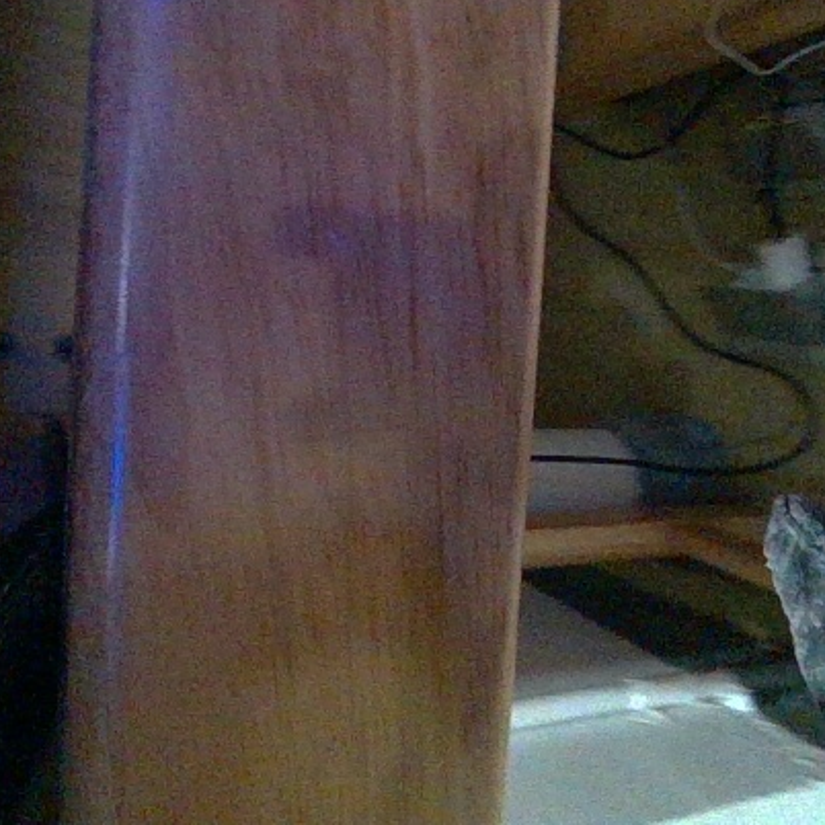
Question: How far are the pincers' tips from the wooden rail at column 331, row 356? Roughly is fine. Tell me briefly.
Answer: It measures 4 centimetres.

